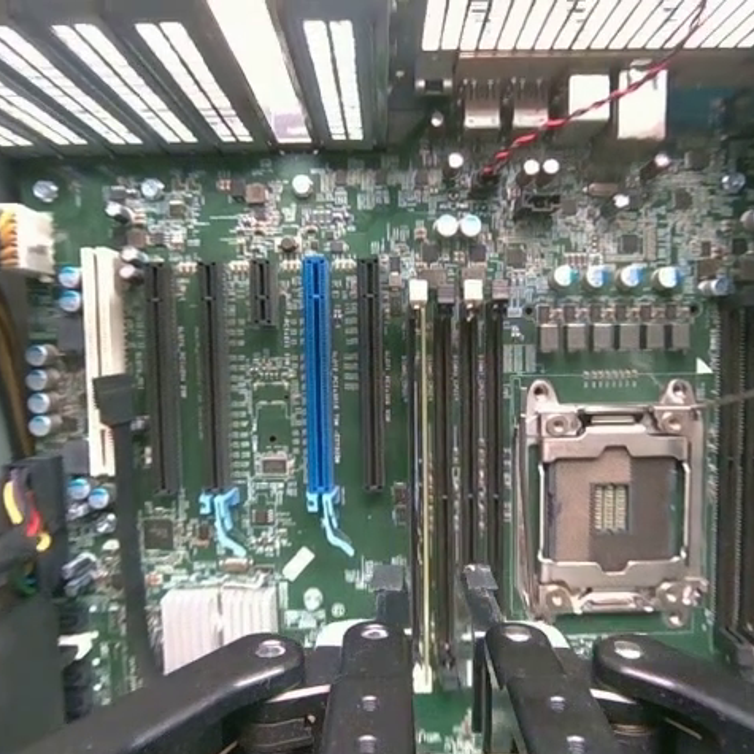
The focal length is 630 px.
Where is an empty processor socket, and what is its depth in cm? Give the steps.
Location: (607, 502)
Endpoints: (611, 403), (611, 611)
Size in the image = 611 - 403 = 208 px
Physical size ≈ 8.5 cm
Distance = focal length × physical size / size in the image = 630 × 8.5 / 208 = 25.7 cm
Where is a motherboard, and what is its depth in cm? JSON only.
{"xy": [272, 429], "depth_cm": 25.1}
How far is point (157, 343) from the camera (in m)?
0.241
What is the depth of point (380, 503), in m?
0.253
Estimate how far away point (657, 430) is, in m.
0.249
